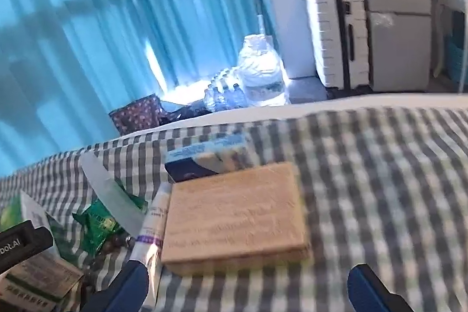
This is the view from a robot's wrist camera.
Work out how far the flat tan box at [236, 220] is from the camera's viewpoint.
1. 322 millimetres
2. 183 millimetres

2

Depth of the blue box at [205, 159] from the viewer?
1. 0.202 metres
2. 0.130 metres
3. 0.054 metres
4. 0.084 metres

1

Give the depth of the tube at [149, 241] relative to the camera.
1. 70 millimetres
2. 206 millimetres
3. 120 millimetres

2

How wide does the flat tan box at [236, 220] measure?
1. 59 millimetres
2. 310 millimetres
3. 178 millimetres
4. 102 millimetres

4

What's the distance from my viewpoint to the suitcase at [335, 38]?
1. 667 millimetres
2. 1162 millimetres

2

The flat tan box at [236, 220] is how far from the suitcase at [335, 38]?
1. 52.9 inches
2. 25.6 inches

1

